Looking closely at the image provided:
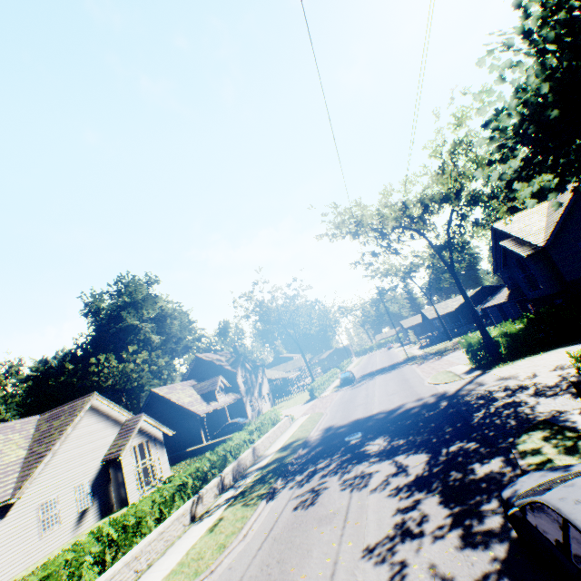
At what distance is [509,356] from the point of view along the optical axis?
21.2m

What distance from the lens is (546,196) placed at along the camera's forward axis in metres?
51.2

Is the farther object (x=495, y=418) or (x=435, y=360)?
(x=435, y=360)

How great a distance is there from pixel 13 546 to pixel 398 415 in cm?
2095

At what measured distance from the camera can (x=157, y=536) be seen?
35.2 ft

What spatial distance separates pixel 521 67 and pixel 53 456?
26209 mm

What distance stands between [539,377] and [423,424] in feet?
21.6

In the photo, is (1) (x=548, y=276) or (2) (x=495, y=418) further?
(1) (x=548, y=276)

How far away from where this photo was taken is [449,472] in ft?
29.7

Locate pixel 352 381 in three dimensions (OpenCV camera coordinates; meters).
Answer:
(8.54, 12.53, 39.91)

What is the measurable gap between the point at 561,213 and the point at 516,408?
21229 mm

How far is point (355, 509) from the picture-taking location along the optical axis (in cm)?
895

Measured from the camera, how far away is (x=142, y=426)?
74.0ft

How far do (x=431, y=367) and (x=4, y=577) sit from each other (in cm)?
3209

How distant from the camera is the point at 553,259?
79.5 feet

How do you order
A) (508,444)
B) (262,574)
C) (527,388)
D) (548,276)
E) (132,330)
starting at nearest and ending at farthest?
(262,574)
(508,444)
(527,388)
(548,276)
(132,330)

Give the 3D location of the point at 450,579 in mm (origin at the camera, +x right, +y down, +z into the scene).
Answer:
(3012, 5435, 5461)

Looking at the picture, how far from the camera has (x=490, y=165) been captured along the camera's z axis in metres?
5.46

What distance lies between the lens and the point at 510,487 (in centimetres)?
582

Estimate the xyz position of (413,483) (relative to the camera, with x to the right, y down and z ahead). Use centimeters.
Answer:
(390, 612, 922)

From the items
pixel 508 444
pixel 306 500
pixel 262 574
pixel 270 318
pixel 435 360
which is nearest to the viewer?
pixel 262 574

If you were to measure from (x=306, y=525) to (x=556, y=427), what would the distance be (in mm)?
8509

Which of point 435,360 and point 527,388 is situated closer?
point 527,388
